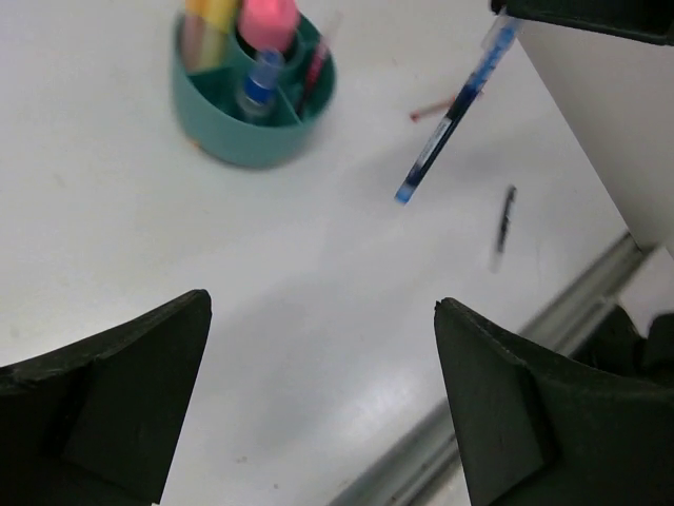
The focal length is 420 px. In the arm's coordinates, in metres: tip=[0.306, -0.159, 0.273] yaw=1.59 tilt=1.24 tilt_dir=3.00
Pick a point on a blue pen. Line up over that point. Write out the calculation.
Blue pen: pixel (507, 26)
Going straight down, the gripper lands at: (214, 358)
Error right in the picture ≈ 0.099 m
Error up in the picture ≈ 0.157 m
Picture right, in the arm's axes = (cos(yaw), sin(yaw)) = (cos(1.59), sin(1.59)) = (-0.019, 1.000)
Picture up, in the arm's axes = (-sin(yaw), cos(yaw)) = (-1.000, -0.019)
Move = error right * picture right + error up * picture up = 0.099 * (-0.019, 1.000) + 0.157 * (-1.000, -0.019) = (-0.159, 0.096) m
New position = tip + move = (0.306, -0.159) + (-0.159, 0.096) = (0.147, -0.063) m
Distance to move = sqrt((-0.159)^2 + 0.096^2) = 0.186 m
Lined up already (within 0.02 m)? 0.186 >= 0.02, so no
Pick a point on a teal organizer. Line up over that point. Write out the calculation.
Teal organizer: pixel (204, 100)
Going straight down, the gripper lands at: (214, 358)
Error right in the picture ≈ -0.040 m
Error up in the picture ≈ 0.198 m
Picture right, in the arm's axes = (cos(yaw), sin(yaw)) = (cos(1.59), sin(1.59)) = (-0.019, 1.000)
Picture up, in the arm's axes = (-sin(yaw), cos(yaw)) = (-1.000, -0.019)
Move = error right * picture right + error up * picture up = -0.040 * (-0.019, 1.000) + 0.198 * (-1.000, -0.019) = (-0.197, -0.044) m
New position = tip + move = (0.306, -0.159) + (-0.197, -0.044) = (0.109, -0.203) m
Distance to move = sqrt((-0.197)^2 + (-0.044)^2) = 0.202 m
Lined up already (within 0.02 m)? 0.202 >= 0.02, so no
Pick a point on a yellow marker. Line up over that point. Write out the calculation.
Yellow marker: pixel (212, 57)
Going straight down, the gripper lands at: (214, 358)
Error right in the picture ≈ -0.039 m
Error up in the picture ≈ 0.255 m
Picture right, in the arm's axes = (cos(yaw), sin(yaw)) = (cos(1.59), sin(1.59)) = (-0.019, 1.000)
Picture up, in the arm's axes = (-sin(yaw), cos(yaw)) = (-1.000, -0.019)
Move = error right * picture right + error up * picture up = -0.039 * (-0.019, 1.000) + 0.255 * (-1.000, -0.019) = (-0.254, -0.044) m
New position = tip + move = (0.306, -0.159) + (-0.254, -0.044) = (0.052, -0.203) m
Distance to move = sqrt((-0.254)^2 + (-0.044)^2) = 0.258 m
Lined up already (within 0.02 m)? 0.258 >= 0.02, so no
